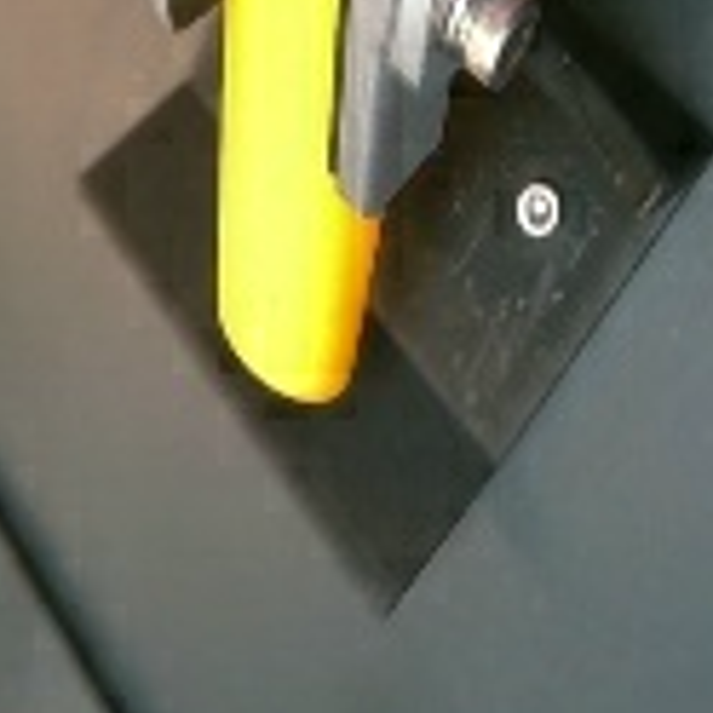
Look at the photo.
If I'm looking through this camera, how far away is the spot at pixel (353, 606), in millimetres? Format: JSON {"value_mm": 266}
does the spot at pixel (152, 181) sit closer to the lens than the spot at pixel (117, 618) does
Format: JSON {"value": true}
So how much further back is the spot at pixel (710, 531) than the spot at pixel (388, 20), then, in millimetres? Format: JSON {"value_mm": 111}
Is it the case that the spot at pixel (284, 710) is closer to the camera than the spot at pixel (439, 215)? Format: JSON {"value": false}
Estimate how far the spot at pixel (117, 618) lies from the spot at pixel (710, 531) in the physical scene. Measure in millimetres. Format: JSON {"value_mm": 191}
